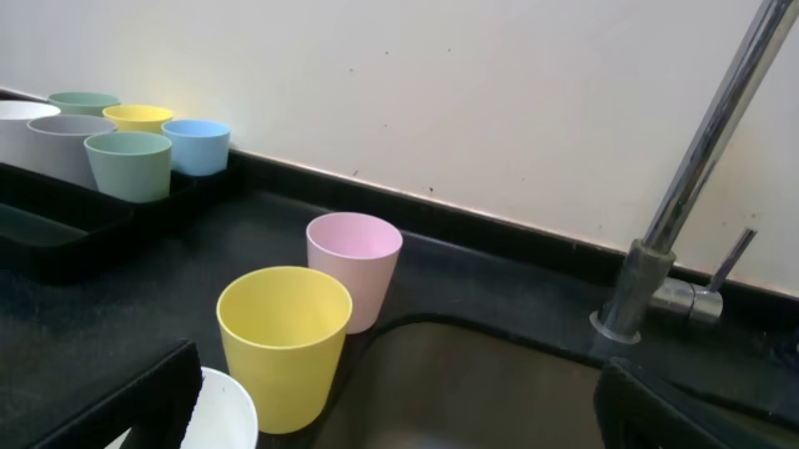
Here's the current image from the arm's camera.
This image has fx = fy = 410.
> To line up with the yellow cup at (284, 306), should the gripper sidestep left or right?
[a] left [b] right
[a]
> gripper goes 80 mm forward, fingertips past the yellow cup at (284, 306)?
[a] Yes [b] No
[b]
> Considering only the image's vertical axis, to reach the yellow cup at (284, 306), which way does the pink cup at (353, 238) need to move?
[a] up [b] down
[b]
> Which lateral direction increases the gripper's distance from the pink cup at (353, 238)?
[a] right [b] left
[a]
